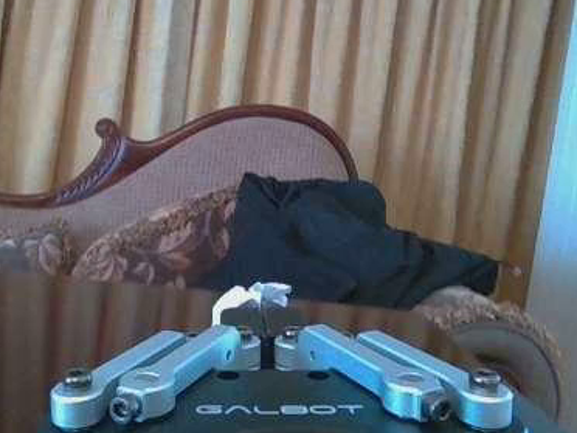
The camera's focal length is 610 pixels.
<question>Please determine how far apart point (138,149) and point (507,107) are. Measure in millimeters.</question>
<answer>1603 millimeters.</answer>
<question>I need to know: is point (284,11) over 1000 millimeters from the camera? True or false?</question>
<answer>True.</answer>
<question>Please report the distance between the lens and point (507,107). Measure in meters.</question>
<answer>2.617 meters.</answer>
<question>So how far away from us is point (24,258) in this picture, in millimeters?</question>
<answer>1548 millimeters.</answer>
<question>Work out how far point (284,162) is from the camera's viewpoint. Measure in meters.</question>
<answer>1.838 meters.</answer>
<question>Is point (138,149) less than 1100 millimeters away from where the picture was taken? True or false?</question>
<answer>False.</answer>
